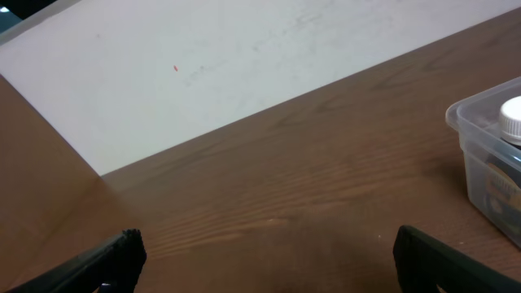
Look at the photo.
The off-center distance of the container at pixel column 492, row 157 from the gripper centerline is 16.2 centimetres to the right.
In the pointing direction, the distance still to close between the jaws and the container is 9.1 centimetres.
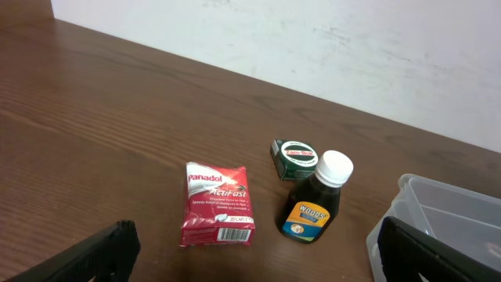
The off-center distance of the red Panadol pack from the gripper centerline is 3.2 centimetres to the left.
In the pointing direction, the distance still to close between the jaws and the white cap is 12.1 centimetres.
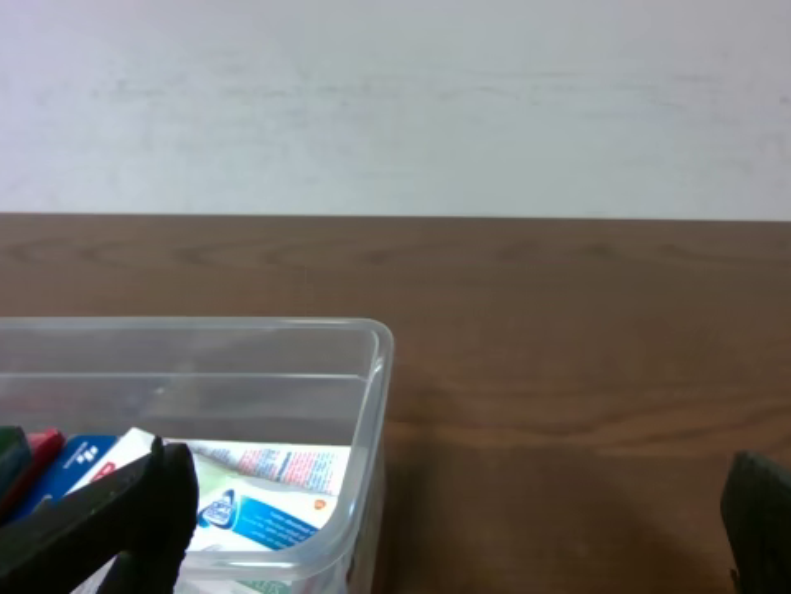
The off-center distance of the container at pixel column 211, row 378 from the gripper centerline is 13.5 centimetres to the left.
In the pointing direction, the distance still to close between the jaws and the container is 17.2 centimetres.
